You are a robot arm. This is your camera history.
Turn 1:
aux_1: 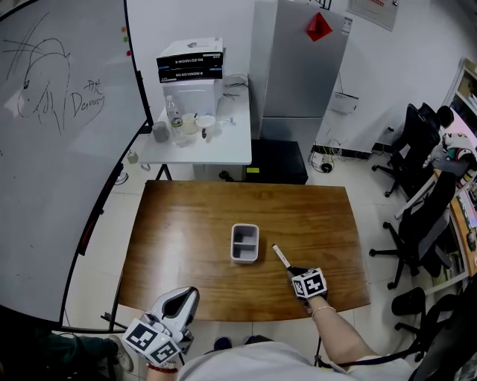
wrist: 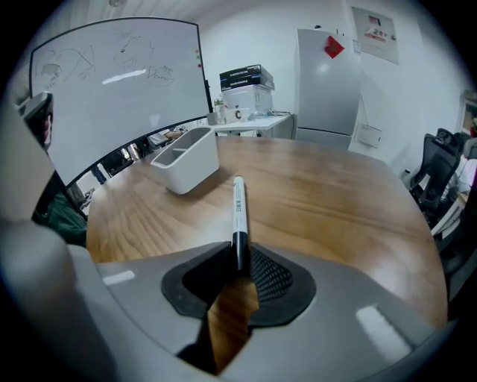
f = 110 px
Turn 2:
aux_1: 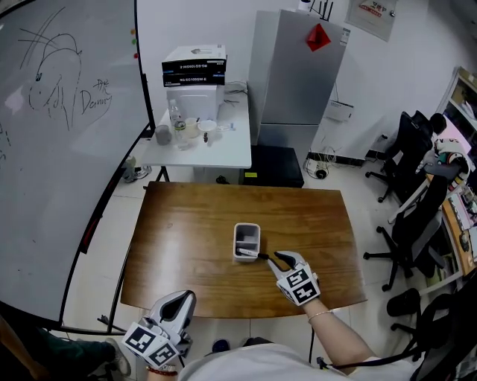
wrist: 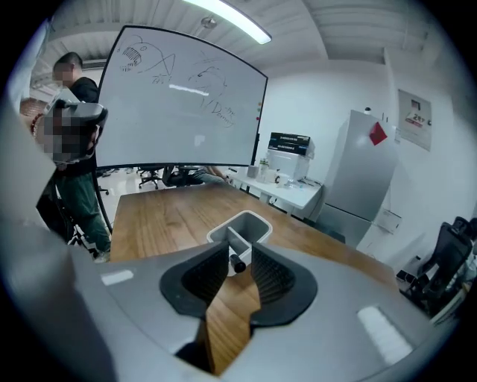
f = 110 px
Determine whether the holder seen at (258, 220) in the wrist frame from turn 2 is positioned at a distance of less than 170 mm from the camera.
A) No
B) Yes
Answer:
A) No
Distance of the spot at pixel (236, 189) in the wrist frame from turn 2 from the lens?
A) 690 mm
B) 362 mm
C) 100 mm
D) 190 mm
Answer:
A) 690 mm
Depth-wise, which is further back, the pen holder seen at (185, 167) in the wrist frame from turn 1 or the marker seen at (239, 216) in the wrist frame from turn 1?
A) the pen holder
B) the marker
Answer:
A) the pen holder
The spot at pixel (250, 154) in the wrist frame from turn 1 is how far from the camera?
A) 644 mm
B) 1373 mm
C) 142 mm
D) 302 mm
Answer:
D) 302 mm
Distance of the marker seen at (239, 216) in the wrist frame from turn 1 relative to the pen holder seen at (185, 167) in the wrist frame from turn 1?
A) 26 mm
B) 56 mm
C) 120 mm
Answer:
C) 120 mm
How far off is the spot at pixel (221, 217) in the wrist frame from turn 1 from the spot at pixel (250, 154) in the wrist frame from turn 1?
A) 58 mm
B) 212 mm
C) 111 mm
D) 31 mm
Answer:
B) 212 mm
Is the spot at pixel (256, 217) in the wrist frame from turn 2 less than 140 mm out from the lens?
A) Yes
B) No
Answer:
B) No
